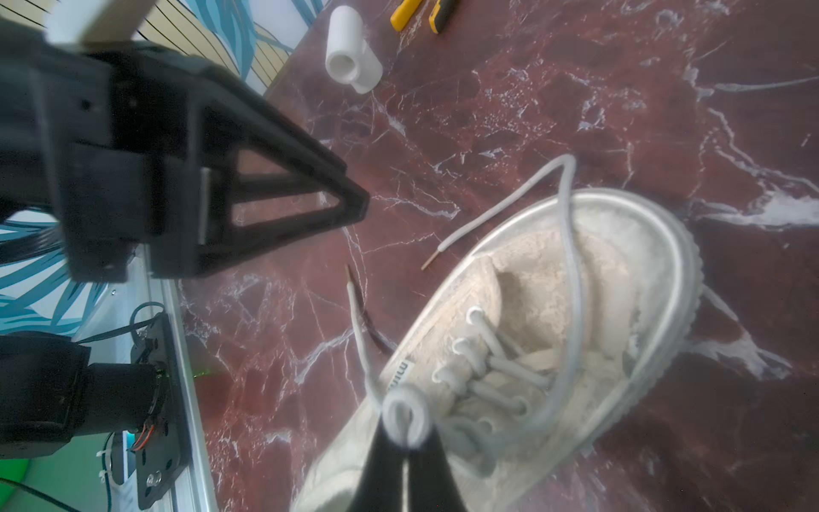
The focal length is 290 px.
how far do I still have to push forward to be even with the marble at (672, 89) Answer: About 129 millimeters
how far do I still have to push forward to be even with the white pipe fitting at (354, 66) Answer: About 264 millimeters
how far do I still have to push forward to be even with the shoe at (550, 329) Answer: About 42 millimeters
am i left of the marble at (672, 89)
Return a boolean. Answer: True
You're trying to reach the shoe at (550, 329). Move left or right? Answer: Right
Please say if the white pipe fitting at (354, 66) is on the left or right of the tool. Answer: Left
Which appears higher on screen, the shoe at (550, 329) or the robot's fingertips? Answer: The shoe at (550, 329)
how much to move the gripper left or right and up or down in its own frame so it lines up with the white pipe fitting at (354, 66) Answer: Left: 50 millimeters, then up: 114 millimeters
